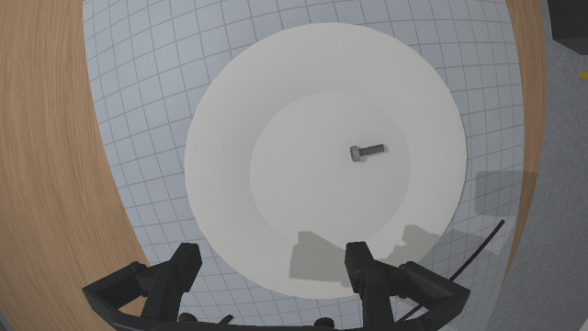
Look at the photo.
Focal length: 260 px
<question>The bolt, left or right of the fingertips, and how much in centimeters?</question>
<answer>It's 6.3 centimetres right.</answer>
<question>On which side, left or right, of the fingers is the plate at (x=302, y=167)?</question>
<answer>That's right.</answer>
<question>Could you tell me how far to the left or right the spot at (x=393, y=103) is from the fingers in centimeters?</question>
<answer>Should be 8.5 centimetres right.</answer>
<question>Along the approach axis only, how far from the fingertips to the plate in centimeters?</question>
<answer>About 8.6 centimetres, forward only.</answer>
